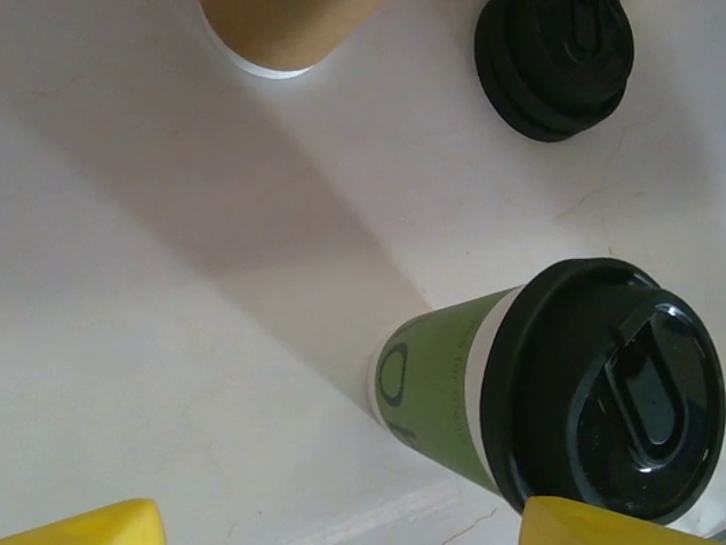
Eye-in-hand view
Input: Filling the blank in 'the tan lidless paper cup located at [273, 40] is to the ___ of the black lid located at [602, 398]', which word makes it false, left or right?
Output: right
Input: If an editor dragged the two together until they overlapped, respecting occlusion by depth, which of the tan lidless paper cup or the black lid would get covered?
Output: the tan lidless paper cup
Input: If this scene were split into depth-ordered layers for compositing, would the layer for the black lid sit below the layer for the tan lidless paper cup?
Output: no
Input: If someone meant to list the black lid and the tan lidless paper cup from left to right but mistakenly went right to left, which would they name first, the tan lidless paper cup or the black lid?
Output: the black lid
